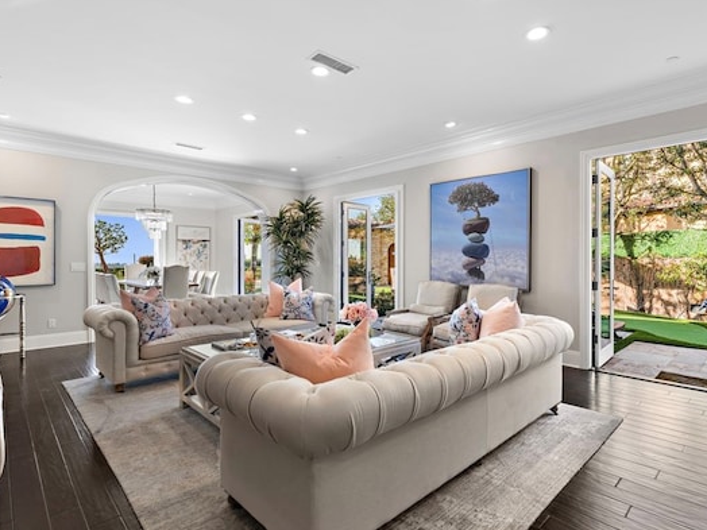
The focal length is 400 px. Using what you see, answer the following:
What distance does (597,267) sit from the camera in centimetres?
433

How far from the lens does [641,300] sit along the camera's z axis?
8.20m

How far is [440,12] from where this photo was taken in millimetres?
2647

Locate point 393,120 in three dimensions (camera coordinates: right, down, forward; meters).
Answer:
(0.48, -1.72, 4.76)

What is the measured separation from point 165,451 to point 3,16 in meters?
3.11

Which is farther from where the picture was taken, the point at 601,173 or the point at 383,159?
the point at 383,159

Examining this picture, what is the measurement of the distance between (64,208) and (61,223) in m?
0.21

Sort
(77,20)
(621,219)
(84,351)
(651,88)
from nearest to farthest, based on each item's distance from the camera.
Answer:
(77,20), (651,88), (84,351), (621,219)

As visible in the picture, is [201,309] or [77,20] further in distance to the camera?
[201,309]

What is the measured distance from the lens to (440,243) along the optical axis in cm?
571

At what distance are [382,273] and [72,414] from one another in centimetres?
566

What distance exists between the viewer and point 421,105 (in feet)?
14.1

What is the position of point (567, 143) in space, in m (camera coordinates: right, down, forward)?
(2.44, -1.38, 4.43)

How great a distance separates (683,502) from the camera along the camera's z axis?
1.95 metres

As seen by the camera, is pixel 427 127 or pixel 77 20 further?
pixel 427 127

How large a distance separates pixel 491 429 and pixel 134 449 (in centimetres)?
229

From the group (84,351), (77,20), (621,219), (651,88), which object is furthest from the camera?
(621,219)

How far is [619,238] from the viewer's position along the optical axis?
8.52 metres

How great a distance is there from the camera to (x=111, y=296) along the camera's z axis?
7.24 metres

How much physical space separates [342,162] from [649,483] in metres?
5.86

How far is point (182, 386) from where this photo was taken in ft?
11.2

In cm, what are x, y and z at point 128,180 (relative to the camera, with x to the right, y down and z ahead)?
(-340, -129, 630)

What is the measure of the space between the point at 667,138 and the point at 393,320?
3472mm
